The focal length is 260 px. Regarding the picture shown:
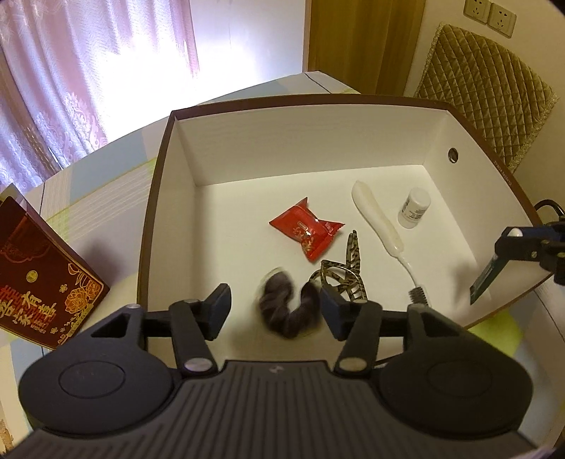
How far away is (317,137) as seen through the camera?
0.957 feet

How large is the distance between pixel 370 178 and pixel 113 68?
1.209 metres

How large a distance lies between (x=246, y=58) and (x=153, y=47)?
57.0 cm

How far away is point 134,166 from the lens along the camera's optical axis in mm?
357

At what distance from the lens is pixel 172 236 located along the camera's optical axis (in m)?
0.203

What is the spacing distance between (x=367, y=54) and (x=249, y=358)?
2.490 ft

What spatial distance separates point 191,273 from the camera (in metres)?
0.246

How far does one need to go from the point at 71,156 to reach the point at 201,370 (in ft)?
4.741

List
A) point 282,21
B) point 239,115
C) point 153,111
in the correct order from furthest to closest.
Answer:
point 153,111 > point 282,21 > point 239,115

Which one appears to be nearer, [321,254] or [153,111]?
[321,254]

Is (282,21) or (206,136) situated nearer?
(206,136)

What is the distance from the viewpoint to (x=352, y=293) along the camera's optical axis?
23.9 cm

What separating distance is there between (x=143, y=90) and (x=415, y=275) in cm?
133.2

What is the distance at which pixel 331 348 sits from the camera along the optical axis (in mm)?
217

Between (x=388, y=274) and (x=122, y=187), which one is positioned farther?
(x=122, y=187)

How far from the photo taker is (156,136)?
0.398 metres

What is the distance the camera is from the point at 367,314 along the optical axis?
3.52 inches

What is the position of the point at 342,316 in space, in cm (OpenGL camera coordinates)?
(2.7, -3.8, -10.2)

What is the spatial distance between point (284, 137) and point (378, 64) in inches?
23.79

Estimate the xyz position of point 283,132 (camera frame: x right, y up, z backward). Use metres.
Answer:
(0.007, 0.103, -0.279)

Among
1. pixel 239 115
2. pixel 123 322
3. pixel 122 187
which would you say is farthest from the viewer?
pixel 122 187

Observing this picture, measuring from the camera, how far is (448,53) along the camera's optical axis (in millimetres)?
538

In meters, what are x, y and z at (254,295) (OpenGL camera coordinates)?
(-0.021, -0.068, -0.249)
